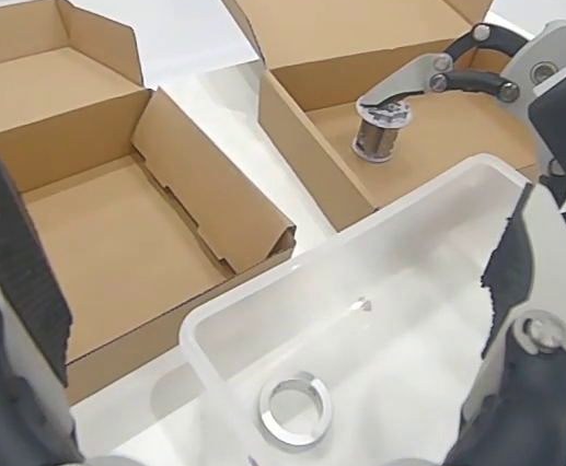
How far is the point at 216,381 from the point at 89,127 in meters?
0.288

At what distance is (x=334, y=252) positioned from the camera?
37.0 centimetres

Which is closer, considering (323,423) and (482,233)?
(323,423)

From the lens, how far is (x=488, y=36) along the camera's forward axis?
26.0 cm

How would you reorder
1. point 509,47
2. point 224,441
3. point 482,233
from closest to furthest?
1. point 509,47
2. point 224,441
3. point 482,233

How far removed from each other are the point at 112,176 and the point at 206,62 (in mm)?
1179

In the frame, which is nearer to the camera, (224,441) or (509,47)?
(509,47)

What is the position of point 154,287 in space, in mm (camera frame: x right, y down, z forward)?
(-102, 44, 424)

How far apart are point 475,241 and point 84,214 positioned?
13.99 inches

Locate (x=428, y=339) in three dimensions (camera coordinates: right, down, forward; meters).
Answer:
(0.114, 0.083, 0.434)

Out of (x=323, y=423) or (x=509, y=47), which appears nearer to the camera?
(x=509, y=47)

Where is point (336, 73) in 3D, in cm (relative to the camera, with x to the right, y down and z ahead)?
(6.1, -17.9, 58.1)

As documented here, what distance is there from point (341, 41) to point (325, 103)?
73 mm

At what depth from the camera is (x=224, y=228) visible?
1.420 feet

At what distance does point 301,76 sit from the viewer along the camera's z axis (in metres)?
0.559

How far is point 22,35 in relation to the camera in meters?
0.557

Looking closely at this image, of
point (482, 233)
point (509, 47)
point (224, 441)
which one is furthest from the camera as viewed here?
point (482, 233)

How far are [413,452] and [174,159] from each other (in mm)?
296

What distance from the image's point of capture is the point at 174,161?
467 mm

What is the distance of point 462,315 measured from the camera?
45.2 cm

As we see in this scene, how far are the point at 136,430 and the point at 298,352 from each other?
0.127 metres

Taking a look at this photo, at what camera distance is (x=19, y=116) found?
0.489 m

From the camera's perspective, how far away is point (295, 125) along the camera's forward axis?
49.4cm
